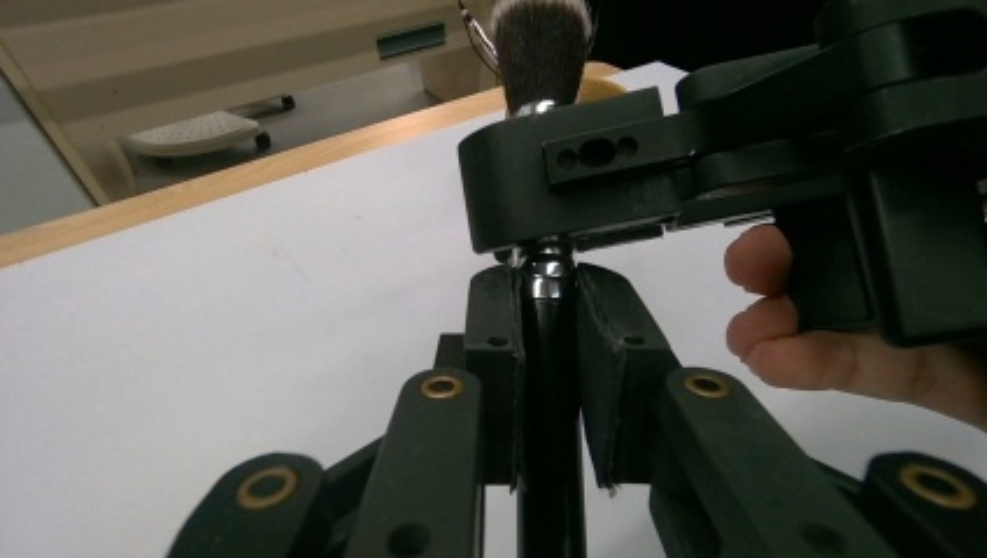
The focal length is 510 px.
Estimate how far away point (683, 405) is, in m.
0.063
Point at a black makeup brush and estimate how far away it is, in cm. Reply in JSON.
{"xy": [543, 29], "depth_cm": 10.1}
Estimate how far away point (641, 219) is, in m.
0.079
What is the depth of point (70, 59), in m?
1.078
